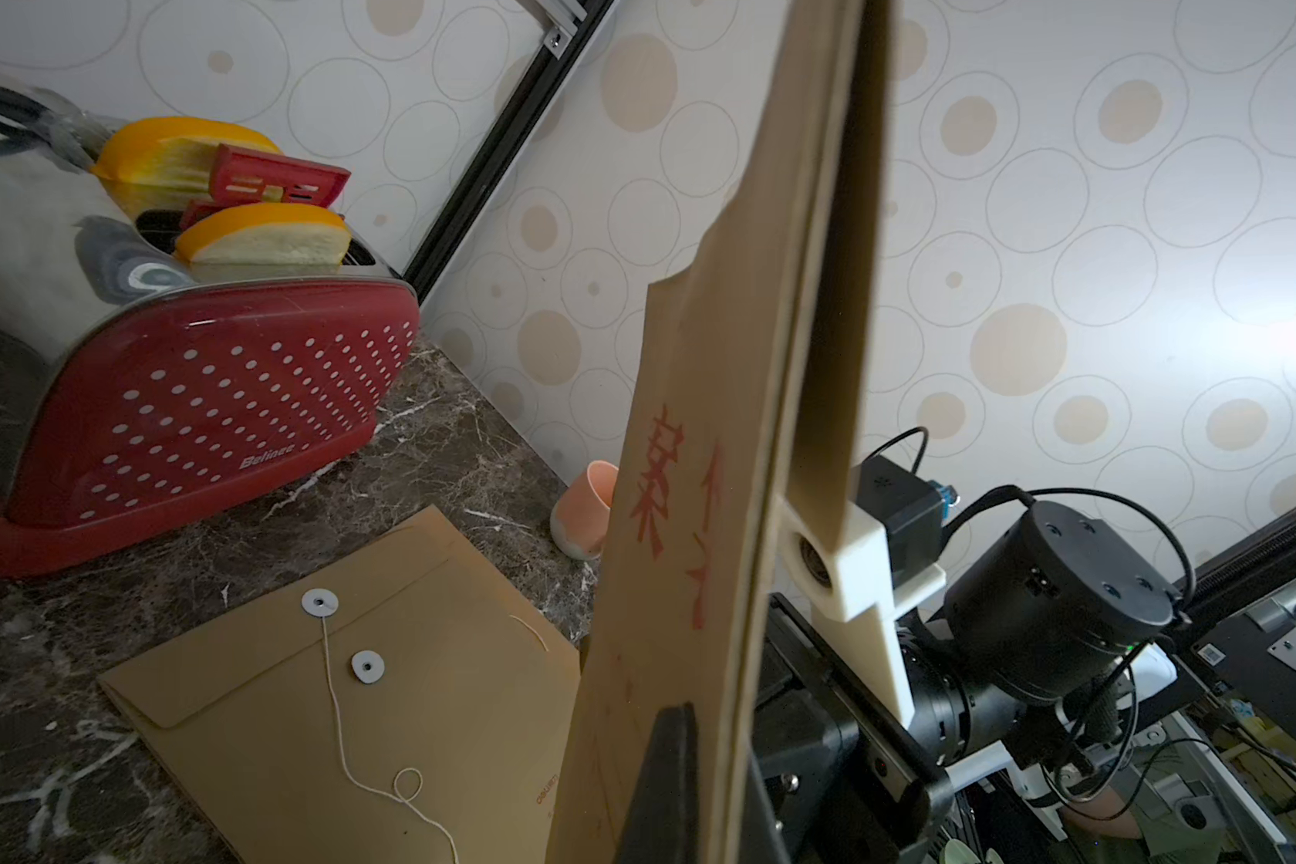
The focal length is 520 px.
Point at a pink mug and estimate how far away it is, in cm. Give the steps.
Location: (580, 514)
Endpoints: (572, 557), (589, 463)
Apparent size = √((589 − 572)² + (557 − 463)²) = 96 px
Real size ≈ 11.2 cm
Depth = focal length × real size ÷ apparent size = 520 × 11.2 ÷ 96 = 60.7 cm
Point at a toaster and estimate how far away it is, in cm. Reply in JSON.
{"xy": [163, 389], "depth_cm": 28.4}
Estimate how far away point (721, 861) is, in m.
0.06
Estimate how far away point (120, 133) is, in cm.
28.2
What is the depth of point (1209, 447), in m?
0.61
